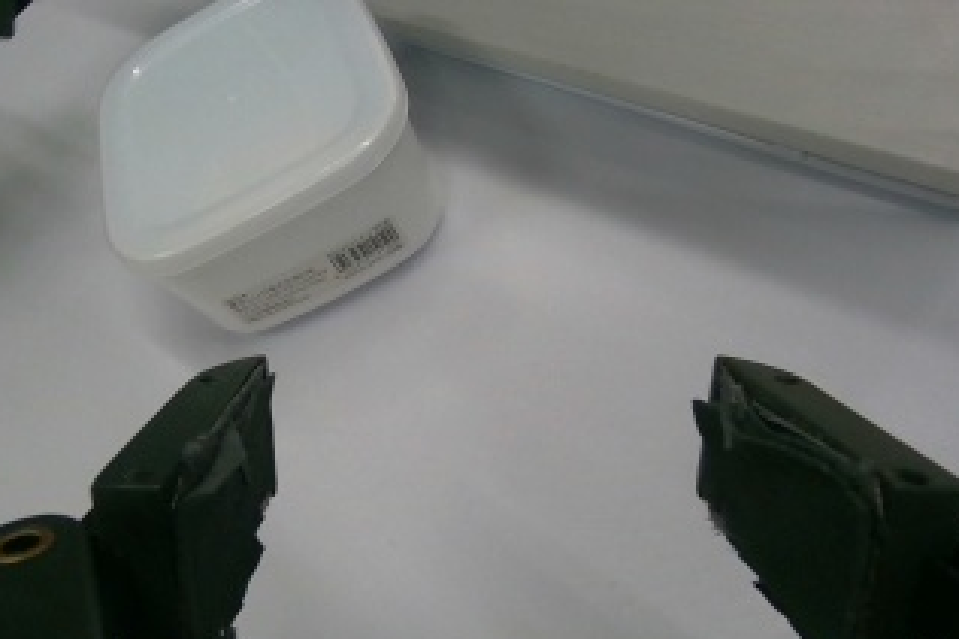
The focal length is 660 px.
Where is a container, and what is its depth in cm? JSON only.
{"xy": [249, 168], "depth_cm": 21.5}
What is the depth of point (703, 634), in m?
0.173
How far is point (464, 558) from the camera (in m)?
0.202
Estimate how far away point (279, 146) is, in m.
0.214
